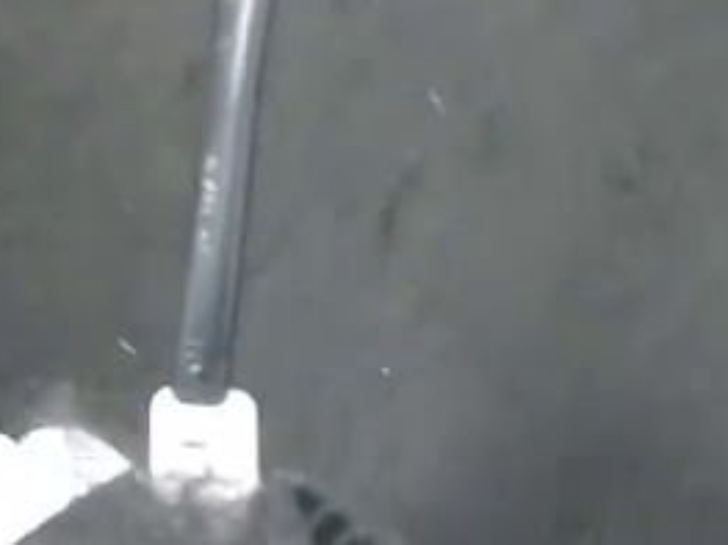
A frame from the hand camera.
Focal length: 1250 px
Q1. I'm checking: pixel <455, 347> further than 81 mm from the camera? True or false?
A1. true

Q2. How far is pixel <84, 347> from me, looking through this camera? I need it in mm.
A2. roughly 183 mm

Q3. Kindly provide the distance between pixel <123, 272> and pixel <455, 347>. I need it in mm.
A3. roughly 50 mm

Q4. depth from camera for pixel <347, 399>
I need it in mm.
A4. roughly 182 mm

